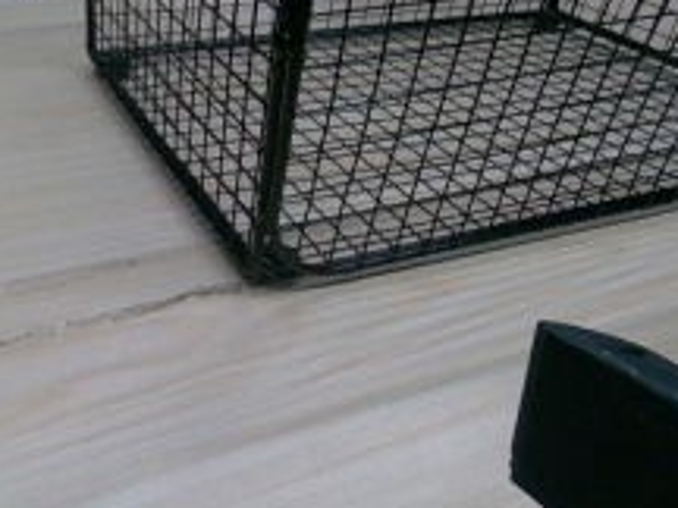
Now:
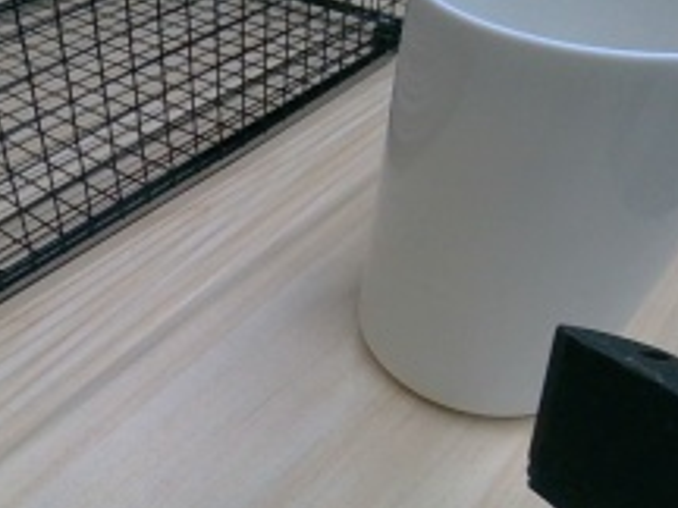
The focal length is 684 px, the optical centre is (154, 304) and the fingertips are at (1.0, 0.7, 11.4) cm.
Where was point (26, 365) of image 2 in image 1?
[443, 324]
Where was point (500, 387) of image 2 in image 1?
out of view
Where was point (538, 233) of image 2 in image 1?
out of view
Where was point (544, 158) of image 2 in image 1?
out of view
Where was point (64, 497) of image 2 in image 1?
[478, 440]
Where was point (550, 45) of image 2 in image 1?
out of view
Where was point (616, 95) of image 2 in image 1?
out of view
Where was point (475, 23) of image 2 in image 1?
out of view
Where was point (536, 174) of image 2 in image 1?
out of view
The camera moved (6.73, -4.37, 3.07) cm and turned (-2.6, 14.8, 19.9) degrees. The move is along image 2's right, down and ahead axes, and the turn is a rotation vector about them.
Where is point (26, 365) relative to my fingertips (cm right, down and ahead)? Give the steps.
Match in image 1: (443, 324)
Lens distortion: small
With the camera's turn undone = (443, 324) rotated by (2.6, -14.8, -19.9) degrees = (240, 229)
Disparity in x = 240 - 26 = 214 px
Pixels from centre = 240 - 154 = 86 px
Depth = (focal length * move right - pixels from centre * move ahead) / disparity = (684 * 6.73 - 86 * 3.07) / 214 = (4603.32 - 264.02) / 214 = 4339.3 / 214 = 20.3 cm
Right of the camera = (x - centre x) * depth / focal length = (26 - 154) * 20.3 / 684 = -3.8 cm
Down from the camera = (y - centre y) * depth / focal length = (365 - 304) * 20.3 / 684 = 1.8 cm
From the fingertips = (right, down, depth) - fingertips = (-3.8, 1.8, 20.3) - (1.0, 0.7, 11.4) = (-4.8, 1.1, 8.9) cm
Would the fingertips close on that exact spot? no
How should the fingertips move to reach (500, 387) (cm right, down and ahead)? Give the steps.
Match in image 1: out of view, so can't triangulate
Depth: about 16.7 cm
Right of the camera = (x - centre x) * depth / focal length = (500 - 154) * 16.7 / 684 = 8.4 cm
Down from the camera = (y - centre y) * depth / focal length = (387 - 304) * 16.7 / 684 = 2.0 cm
From the fingertips = (right, down, depth) - fingertips = (8.4, 2.0, 16.7) - (1.0, 0.7, 11.4) = (7.4, 1.3, 5.3) cm
Would the fingertips close on that exact spot? no
